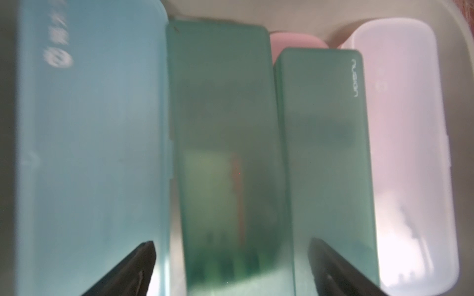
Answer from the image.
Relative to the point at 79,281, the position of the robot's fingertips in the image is higher.
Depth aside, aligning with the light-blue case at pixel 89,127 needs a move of 10.0 cm to the left and 5.0 cm up.
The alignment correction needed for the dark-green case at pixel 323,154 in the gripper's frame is 6.5 cm to the right and 3.3 cm up.
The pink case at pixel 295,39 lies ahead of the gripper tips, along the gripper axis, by 12.0 cm.
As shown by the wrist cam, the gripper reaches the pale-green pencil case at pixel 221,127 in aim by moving up.
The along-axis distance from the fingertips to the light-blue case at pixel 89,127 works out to 4.9 cm.
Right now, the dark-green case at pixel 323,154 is 8.5 cm from the gripper tips.
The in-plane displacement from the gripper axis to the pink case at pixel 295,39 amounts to 5.7 cm to the right and 10.6 cm up.
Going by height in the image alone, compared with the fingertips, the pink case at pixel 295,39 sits higher.
